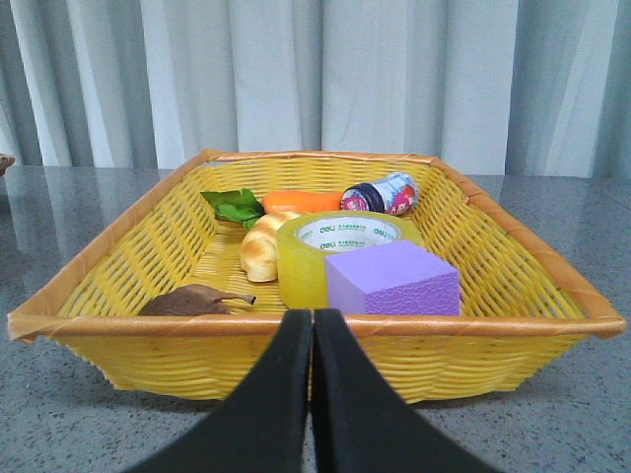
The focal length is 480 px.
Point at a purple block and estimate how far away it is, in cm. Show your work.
Location: (394, 277)
Edges: (327, 277), (458, 277)
Size in pixels = 458 - 327 = 131 px
Actual size: about 7.7 cm
Distance = focal length * actual size / size in pixels = 480 * 7.7 / 131 = 28.2 cm
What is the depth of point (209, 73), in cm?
71.6
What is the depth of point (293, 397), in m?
0.076
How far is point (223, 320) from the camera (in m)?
0.211
